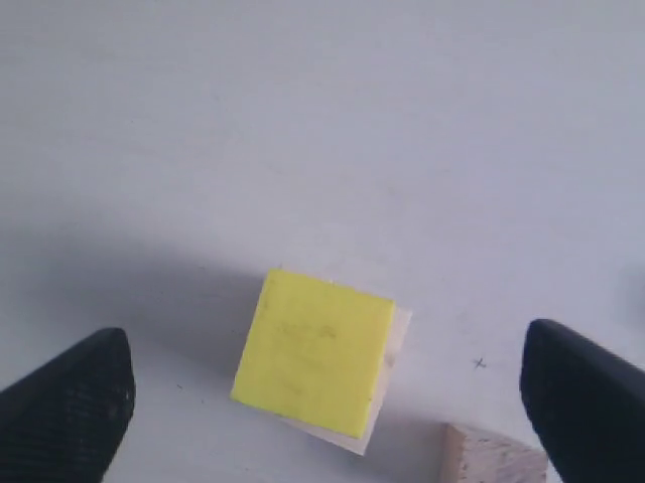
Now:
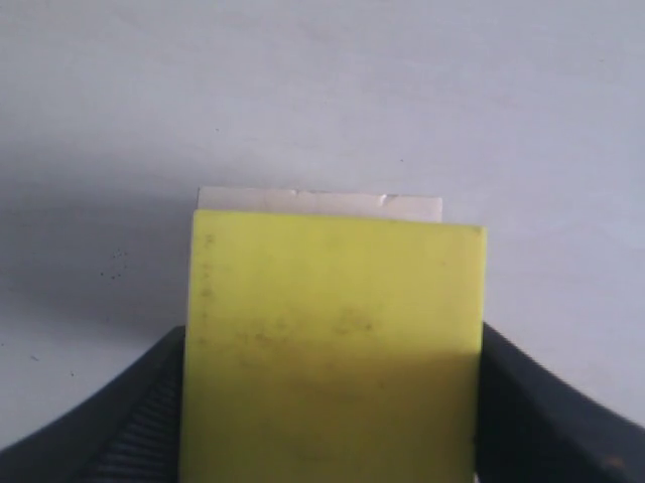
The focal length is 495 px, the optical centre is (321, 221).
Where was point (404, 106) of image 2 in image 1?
[445, 240]
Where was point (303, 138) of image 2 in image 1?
[377, 253]
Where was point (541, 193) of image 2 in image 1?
[535, 307]
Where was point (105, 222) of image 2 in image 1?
[241, 294]
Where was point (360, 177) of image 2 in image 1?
[413, 282]
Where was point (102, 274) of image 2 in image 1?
[233, 328]
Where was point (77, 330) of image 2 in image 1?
[210, 366]
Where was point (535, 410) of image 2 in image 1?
on the gripper
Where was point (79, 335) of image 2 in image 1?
[211, 370]
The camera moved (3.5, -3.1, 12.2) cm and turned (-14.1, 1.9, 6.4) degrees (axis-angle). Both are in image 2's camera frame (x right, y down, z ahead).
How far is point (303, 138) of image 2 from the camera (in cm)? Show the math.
Same point in image 1: (377, 253)
Lens distortion: small
Without the rotation = (377, 253) rotated by (14.1, -1.9, -6.4) degrees = (358, 125)
Shift in x = 358 - 303 = 55 px
Pixels from centre = 358 - 321 = 37 px
Depth = (focal length × move right - pixels from centre × move ahead) / shift = (495 × 3.5 - 37 × 12.2) / 55 = (1732.5 - 451.4) / 55 = 1281.1 / 55 = 23.3 cm
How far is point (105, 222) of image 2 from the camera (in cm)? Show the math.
Same point in image 1: (241, 294)
Lens distortion: small
Without the rotation = (241, 294) rotated by (14.1, -1.9, -6.4) degrees = (227, 181)
Shift in x = 227 - 105 = 122 px
Pixels from centre = 227 - 321 = -94 px
Depth = (focal length × move right - pixels from centre × move ahead) / shift = (495 × 3.5 - (-94) × 12.2) / 122 = (1732.5 - (-1146.8)) / 122 = 2879.3 / 122 = 23.6 cm
